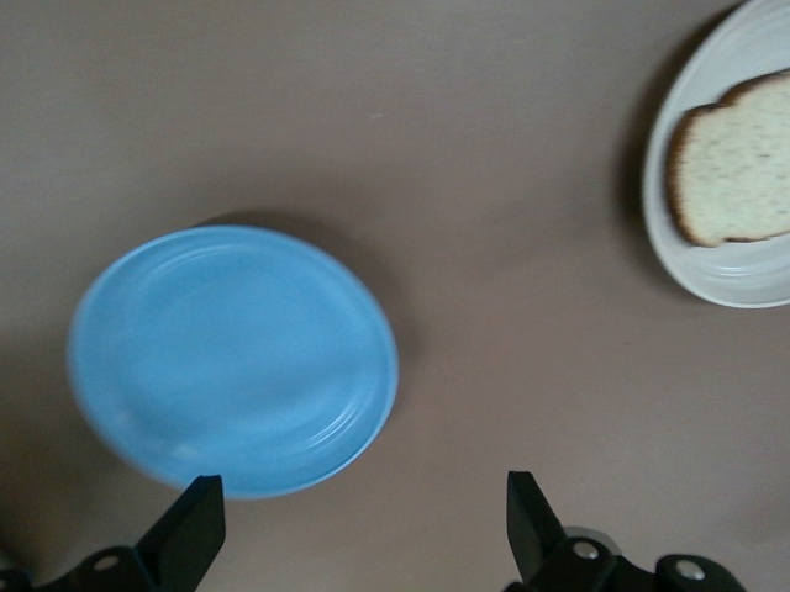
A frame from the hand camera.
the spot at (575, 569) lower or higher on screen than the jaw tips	lower
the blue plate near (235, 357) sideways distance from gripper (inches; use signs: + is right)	-4
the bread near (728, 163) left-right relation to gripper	right
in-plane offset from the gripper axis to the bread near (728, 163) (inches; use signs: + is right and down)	[8, -5]
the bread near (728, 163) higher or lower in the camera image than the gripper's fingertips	higher
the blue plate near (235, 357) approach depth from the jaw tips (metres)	0.15
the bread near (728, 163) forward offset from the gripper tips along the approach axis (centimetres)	14
